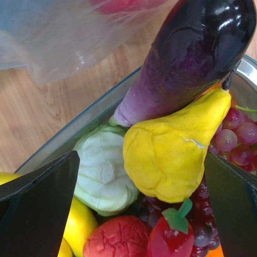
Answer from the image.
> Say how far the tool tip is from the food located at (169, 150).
The gap from the gripper tips to the food located at (169, 150) is around 1.8 centimetres.
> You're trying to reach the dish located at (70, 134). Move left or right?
Relative to the end effector, the dish located at (70, 134) falls on the left.
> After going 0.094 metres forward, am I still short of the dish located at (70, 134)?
no
